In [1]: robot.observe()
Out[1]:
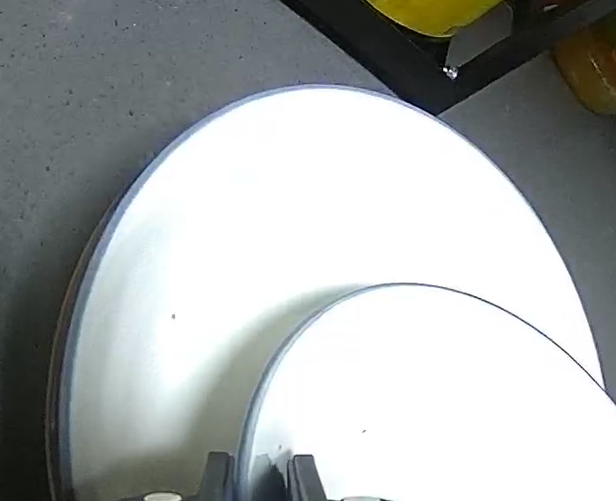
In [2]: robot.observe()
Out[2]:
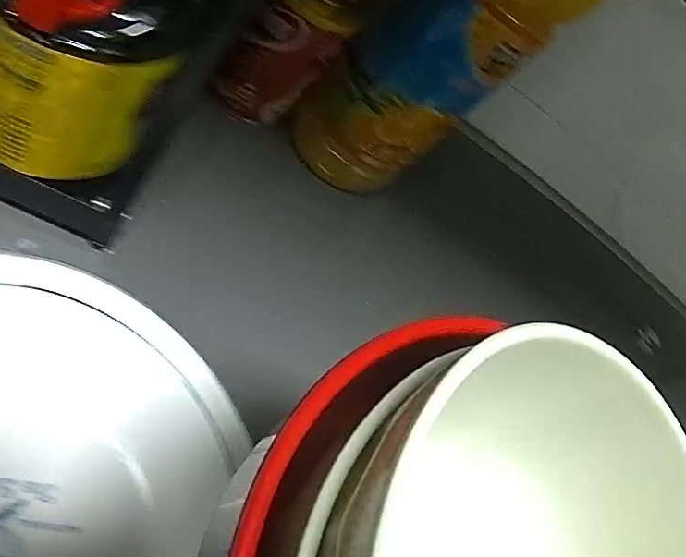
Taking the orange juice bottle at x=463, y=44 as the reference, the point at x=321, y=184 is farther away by 0.09 meters.
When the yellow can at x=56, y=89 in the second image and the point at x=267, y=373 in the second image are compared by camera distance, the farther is the point at x=267, y=373 in the second image.
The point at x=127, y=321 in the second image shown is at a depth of 0.26 meters.
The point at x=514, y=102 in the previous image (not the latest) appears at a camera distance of 0.34 meters.
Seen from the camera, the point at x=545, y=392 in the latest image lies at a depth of 0.19 meters.
